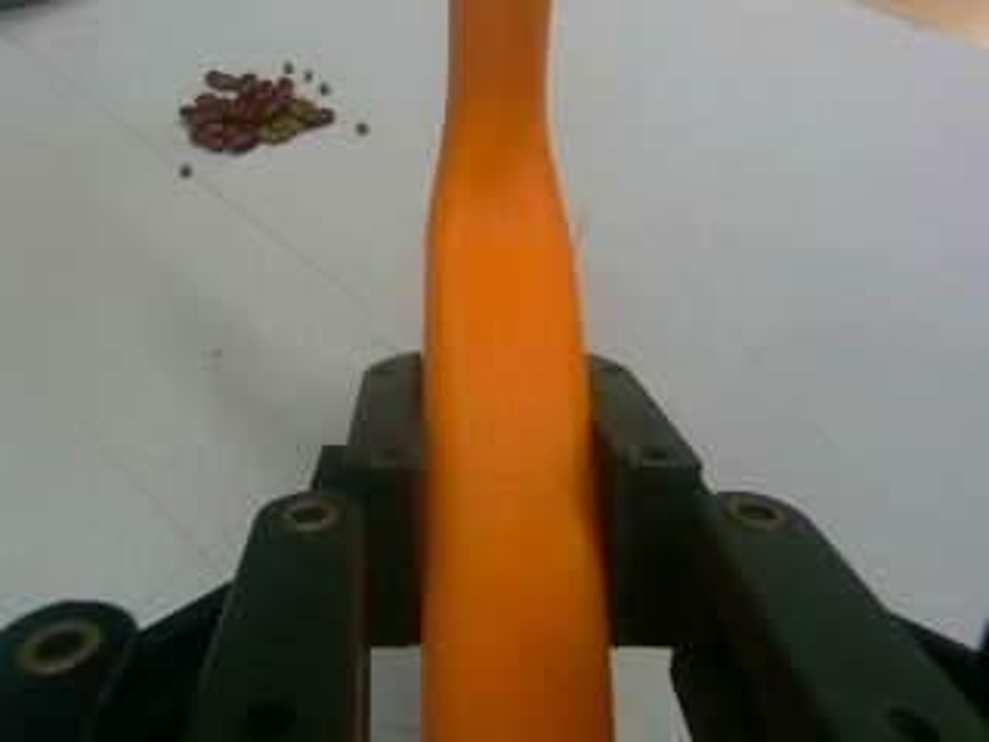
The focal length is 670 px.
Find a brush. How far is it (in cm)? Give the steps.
Pixel: (505, 338)
Endpoints: (421, 371), (585, 371)
Apparent span = 585 - 421 = 164 px
True span ≈ 2.2 cm
Distance from the camera = focal length × true span / apparent span = 670 × 2.2 / 164 = 9.0 cm
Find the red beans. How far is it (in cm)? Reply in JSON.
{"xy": [248, 109], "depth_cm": 28.6}
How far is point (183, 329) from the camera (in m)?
0.228
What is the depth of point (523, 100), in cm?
10.7
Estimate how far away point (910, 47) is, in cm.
31.4
